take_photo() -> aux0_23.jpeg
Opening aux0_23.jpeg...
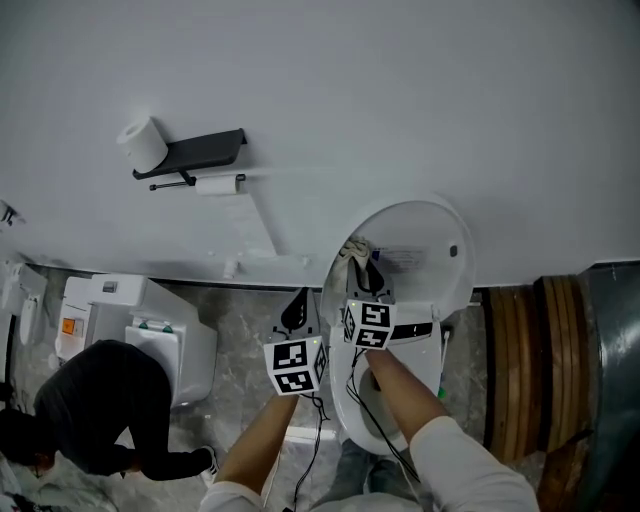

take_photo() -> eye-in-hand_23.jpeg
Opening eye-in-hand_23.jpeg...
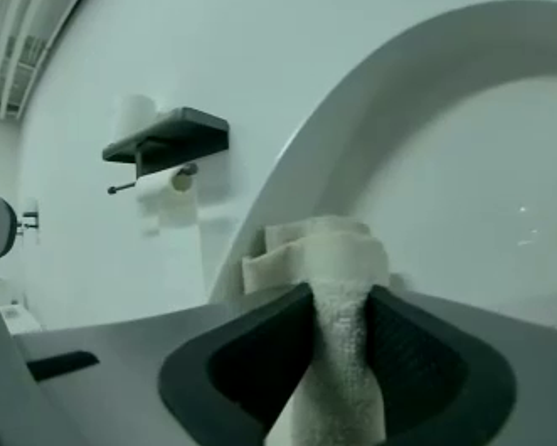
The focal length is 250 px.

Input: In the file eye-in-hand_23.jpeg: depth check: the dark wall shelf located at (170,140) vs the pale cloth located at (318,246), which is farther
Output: dark wall shelf
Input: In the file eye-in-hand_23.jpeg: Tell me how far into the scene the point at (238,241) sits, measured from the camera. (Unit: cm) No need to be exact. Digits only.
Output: 14
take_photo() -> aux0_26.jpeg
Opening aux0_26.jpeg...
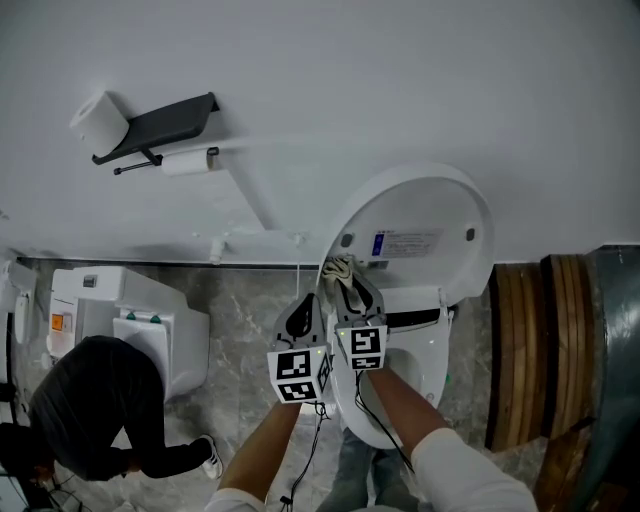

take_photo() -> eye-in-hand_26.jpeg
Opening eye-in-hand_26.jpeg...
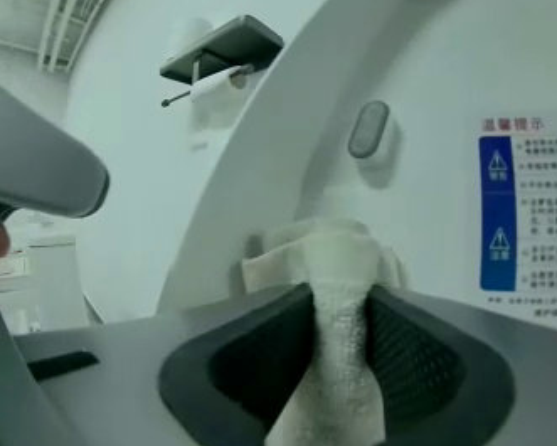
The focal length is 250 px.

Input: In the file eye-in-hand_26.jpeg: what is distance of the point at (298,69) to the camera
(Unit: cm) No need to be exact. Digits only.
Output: 12
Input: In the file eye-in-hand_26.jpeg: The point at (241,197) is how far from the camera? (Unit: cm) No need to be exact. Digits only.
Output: 13
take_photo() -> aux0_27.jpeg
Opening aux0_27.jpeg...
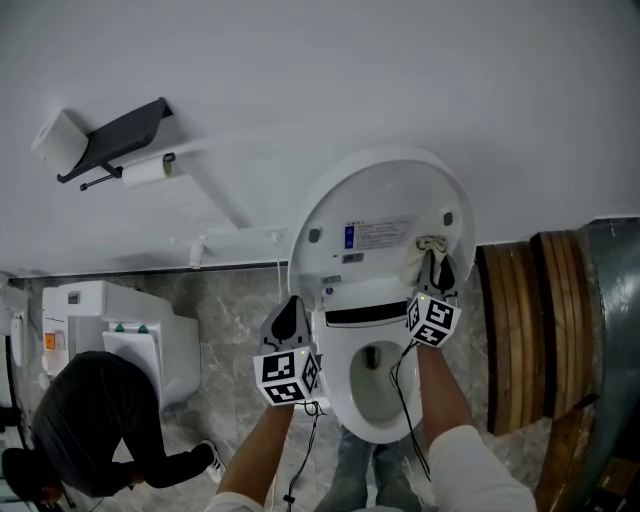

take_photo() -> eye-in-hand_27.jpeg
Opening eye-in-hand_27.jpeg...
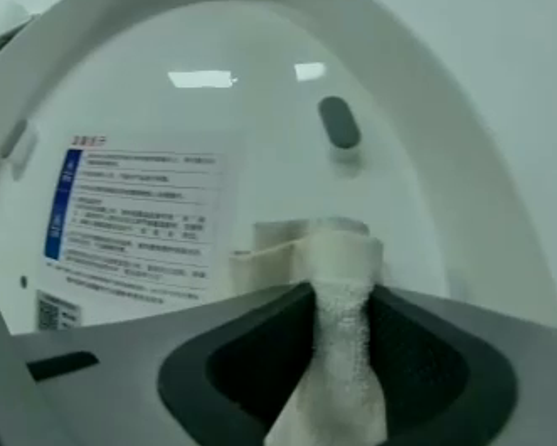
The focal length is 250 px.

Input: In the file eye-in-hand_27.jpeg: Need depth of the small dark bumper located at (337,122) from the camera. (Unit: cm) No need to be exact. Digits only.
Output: 13
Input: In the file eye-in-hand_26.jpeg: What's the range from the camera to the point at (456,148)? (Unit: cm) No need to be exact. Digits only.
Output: 11
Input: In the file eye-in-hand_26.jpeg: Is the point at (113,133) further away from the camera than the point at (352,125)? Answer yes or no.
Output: yes
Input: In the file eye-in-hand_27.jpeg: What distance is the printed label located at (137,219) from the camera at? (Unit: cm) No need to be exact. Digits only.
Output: 16
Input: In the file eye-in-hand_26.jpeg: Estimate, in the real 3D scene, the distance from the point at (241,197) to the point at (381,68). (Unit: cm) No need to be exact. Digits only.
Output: 12
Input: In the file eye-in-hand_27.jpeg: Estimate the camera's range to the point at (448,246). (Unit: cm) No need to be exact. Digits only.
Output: 12
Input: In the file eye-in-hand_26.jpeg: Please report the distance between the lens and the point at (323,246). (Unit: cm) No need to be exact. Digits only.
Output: 11
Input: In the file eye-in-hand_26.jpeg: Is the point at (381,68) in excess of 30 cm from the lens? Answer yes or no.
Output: no
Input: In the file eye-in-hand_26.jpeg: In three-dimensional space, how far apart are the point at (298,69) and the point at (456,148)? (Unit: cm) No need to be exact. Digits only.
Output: 10
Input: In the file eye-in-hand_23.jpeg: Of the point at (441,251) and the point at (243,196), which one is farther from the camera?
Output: point at (243,196)
